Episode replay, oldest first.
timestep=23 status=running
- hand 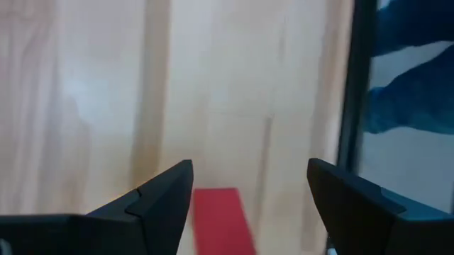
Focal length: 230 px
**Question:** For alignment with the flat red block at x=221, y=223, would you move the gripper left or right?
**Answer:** Left

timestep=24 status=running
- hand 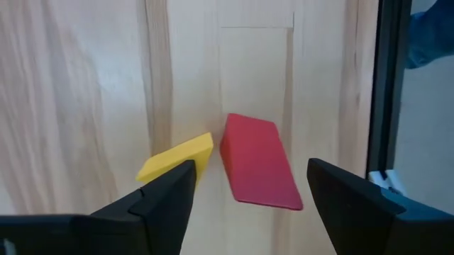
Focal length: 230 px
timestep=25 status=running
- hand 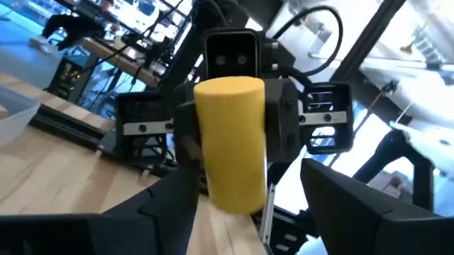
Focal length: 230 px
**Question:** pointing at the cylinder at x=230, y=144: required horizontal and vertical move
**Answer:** Left by 0.4 inches, up by 0.7 inches

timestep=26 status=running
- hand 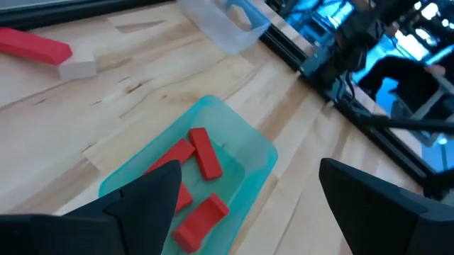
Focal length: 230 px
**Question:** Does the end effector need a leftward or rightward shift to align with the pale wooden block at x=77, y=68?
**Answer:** Left

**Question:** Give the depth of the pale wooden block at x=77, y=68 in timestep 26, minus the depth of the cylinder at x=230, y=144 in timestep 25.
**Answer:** 7.7 inches

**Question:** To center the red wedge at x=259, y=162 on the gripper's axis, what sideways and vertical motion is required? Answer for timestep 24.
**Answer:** Right by 0.1 inches, up by 0.2 inches

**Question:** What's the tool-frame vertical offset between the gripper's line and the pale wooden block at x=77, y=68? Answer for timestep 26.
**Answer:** Up by 1.2 inches

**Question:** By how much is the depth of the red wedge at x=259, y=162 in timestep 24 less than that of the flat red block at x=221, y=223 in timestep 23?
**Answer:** 0.8 inches

